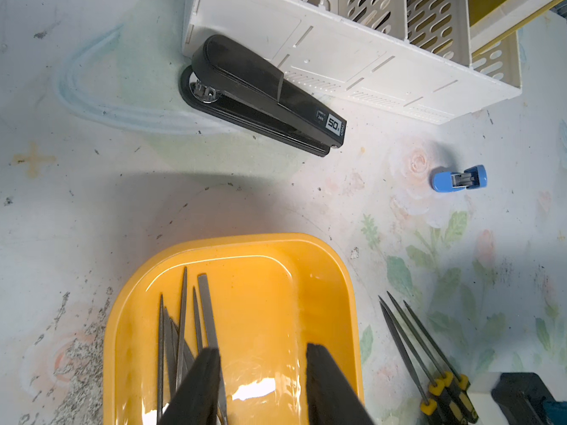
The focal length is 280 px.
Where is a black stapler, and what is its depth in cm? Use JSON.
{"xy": [230, 85], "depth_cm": 20.7}
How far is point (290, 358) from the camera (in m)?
0.25
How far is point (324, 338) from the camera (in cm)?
24.7
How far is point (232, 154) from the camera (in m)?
0.26
